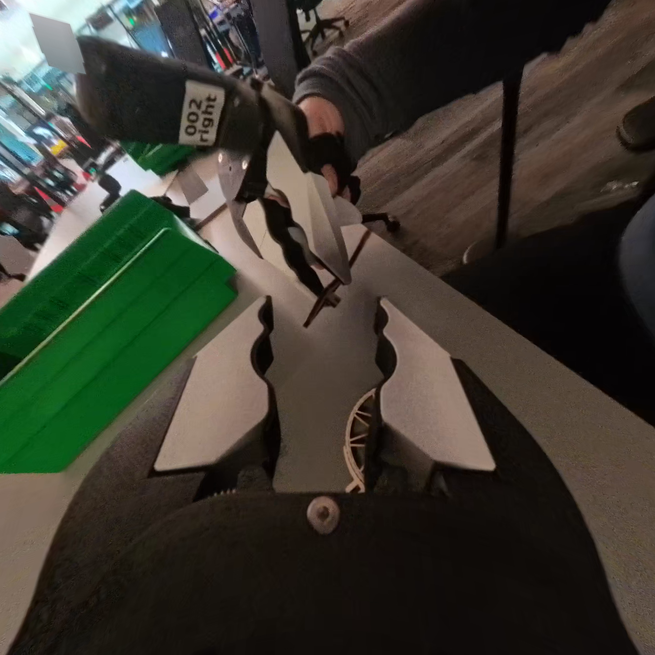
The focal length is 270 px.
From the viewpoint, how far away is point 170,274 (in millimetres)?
254

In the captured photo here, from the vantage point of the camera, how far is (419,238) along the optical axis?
3.852 ft

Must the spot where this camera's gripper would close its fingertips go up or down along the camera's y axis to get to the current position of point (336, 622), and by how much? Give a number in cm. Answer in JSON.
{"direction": "down", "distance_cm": 5.7}

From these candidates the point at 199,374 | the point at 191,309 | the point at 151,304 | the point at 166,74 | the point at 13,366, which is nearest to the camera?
the point at 199,374

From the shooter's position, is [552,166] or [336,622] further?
[552,166]

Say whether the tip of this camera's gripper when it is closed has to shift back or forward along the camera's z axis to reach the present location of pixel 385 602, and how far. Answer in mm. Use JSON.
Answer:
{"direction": "back", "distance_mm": 112}

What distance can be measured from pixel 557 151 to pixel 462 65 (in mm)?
1281

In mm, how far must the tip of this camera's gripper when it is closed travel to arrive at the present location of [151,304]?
197

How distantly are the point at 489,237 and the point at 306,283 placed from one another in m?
1.081

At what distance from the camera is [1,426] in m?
0.233

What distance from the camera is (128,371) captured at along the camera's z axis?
0.919 ft

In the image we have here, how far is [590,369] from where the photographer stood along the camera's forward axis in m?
0.247

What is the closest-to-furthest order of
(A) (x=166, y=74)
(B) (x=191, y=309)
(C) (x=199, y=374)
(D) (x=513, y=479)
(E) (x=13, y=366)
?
1. (D) (x=513, y=479)
2. (C) (x=199, y=374)
3. (A) (x=166, y=74)
4. (B) (x=191, y=309)
5. (E) (x=13, y=366)

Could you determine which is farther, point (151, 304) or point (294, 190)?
point (151, 304)

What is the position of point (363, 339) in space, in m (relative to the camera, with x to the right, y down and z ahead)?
(0.028, 0.010, 0.215)

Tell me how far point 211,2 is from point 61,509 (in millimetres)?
6013

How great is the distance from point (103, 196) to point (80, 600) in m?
1.335

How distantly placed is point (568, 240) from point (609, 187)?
16.7 cm

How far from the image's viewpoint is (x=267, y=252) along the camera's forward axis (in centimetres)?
19.1

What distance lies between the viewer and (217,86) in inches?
7.24

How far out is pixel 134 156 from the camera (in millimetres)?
726

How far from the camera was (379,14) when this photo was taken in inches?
125.54

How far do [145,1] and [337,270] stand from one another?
7121 mm

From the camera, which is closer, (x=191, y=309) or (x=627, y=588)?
(x=627, y=588)

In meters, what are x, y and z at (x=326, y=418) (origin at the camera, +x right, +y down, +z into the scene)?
(-0.001, 0.065, 0.195)

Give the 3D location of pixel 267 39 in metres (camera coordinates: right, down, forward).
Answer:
(-0.187, -0.896, 0.855)

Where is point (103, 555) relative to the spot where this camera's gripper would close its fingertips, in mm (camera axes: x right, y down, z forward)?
(-40, 55, -104)
